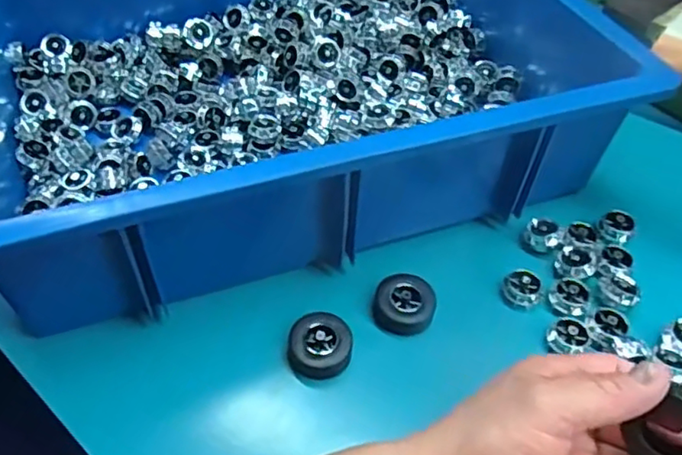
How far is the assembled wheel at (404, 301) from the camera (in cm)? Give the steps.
Edges: (371, 305), (436, 305)
True span ~ 4.0 cm
Span in the image = 436 - 371 = 65 px
Focal length ~ 610 px
Depth = focal length * true span / span in the image = 610 * 4.0 / 65 = 37.5 cm
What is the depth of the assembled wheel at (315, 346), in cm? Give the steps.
Edges: (319, 311), (319, 380)
True span ~ 4.1 cm
Span in the image = 380 - 311 = 69 px
Depth = focal length * true span / span in the image = 610 * 4.1 / 69 = 36.2 cm
